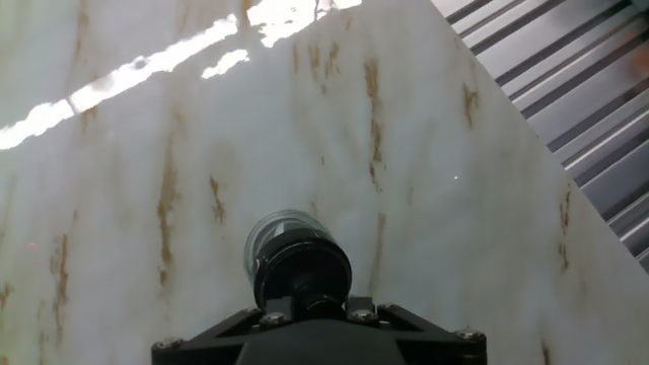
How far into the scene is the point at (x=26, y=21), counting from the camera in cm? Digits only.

44.5

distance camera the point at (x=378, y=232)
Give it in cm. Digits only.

41.3

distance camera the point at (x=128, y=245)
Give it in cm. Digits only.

40.4

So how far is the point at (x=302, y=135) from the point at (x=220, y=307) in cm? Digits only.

17.0

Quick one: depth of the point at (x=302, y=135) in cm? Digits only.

43.0

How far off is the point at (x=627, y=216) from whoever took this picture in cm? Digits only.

42.7

